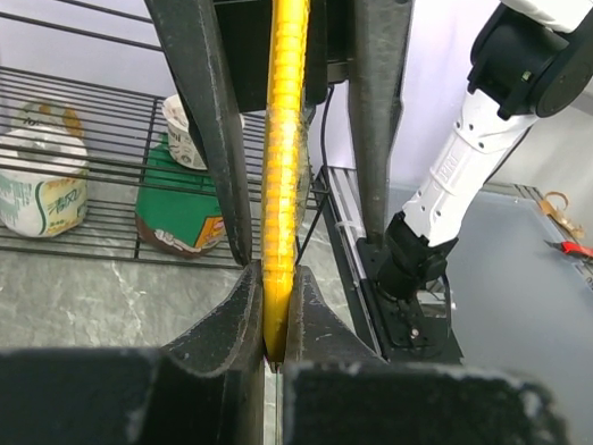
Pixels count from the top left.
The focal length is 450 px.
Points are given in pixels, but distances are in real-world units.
The point at [418, 362] and the point at [150, 106] sit about 22 inches from each other.
Taking depth into account, the point at [539, 171] and the point at [42, 219] are 41 inches apart.
The point at [539, 171] has a depth from the camera of 42 inches.
